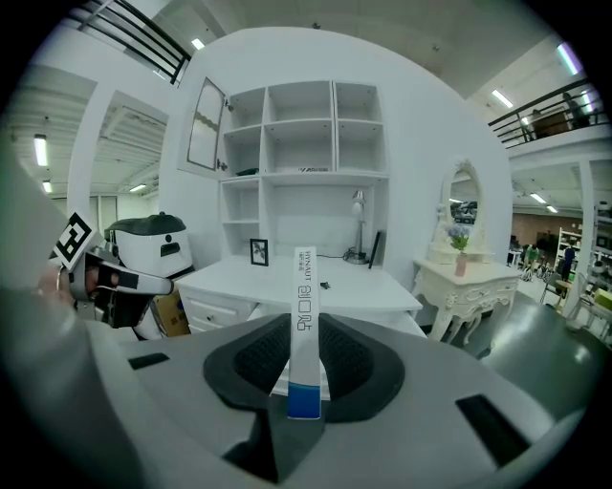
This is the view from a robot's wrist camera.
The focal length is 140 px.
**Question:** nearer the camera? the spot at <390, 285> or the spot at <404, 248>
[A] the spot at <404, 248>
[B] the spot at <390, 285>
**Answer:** [B] the spot at <390, 285>

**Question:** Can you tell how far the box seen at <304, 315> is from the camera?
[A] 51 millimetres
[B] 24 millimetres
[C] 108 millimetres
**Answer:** [C] 108 millimetres

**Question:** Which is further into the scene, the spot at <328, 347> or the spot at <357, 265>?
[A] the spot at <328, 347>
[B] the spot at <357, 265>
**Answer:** [B] the spot at <357, 265>

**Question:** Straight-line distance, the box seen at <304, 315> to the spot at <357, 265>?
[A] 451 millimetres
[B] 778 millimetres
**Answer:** [B] 778 millimetres

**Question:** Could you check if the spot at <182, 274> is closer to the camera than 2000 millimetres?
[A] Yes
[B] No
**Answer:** [A] Yes

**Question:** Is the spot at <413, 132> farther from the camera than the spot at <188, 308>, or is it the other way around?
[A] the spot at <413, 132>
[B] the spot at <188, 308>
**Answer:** [A] the spot at <413, 132>

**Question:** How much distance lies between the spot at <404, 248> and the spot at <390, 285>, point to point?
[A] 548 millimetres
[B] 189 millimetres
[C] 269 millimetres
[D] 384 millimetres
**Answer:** [A] 548 millimetres

